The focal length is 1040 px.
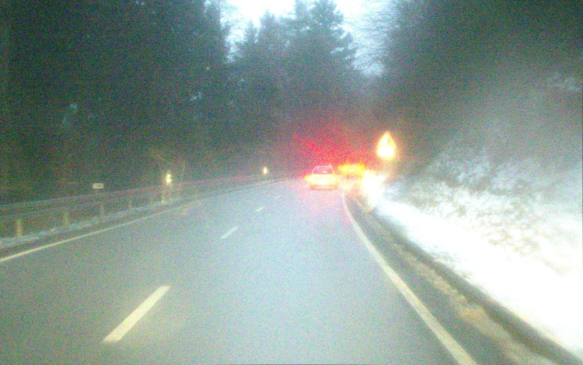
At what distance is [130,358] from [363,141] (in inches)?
1484

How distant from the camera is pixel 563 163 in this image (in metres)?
18.3

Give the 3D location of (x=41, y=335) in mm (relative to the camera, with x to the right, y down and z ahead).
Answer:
(-2179, 1362, 9145)

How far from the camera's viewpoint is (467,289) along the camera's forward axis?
12441mm

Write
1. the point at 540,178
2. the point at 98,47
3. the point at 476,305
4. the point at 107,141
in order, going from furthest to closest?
the point at 98,47 > the point at 107,141 > the point at 540,178 > the point at 476,305

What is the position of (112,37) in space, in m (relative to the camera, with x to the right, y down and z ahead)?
(-8.13, -6.41, 47.74)

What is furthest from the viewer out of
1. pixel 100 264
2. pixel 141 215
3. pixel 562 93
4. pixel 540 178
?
pixel 141 215

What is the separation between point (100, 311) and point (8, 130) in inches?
602

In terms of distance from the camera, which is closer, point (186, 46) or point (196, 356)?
point (196, 356)

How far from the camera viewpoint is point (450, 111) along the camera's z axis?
148ft

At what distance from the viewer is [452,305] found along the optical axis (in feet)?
36.7

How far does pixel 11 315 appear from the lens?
10.4 metres

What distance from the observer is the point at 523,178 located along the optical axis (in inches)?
790

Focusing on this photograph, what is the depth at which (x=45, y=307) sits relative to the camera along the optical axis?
10.8 meters

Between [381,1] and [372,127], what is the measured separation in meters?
11.2

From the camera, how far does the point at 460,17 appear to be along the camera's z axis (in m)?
37.4

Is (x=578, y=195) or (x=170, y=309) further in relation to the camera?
(x=578, y=195)

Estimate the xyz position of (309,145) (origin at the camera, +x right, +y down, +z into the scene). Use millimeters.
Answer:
(882, -1459, 45612)

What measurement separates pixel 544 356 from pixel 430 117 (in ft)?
122

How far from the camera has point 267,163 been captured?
79.9m

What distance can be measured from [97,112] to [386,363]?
43088 mm

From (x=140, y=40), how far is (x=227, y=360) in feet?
135

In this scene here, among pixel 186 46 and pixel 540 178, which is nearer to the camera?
pixel 540 178
